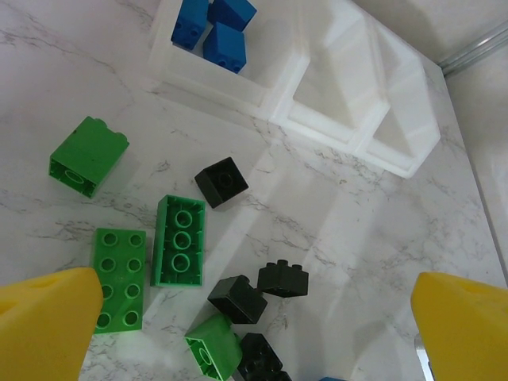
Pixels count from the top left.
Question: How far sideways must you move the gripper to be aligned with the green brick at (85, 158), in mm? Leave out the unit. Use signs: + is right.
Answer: -109

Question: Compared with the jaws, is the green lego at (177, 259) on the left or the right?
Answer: left

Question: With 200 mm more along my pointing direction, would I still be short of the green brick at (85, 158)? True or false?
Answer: false

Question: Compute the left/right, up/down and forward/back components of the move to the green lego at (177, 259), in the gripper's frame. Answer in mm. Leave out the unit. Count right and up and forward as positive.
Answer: [-57, -81, 99]

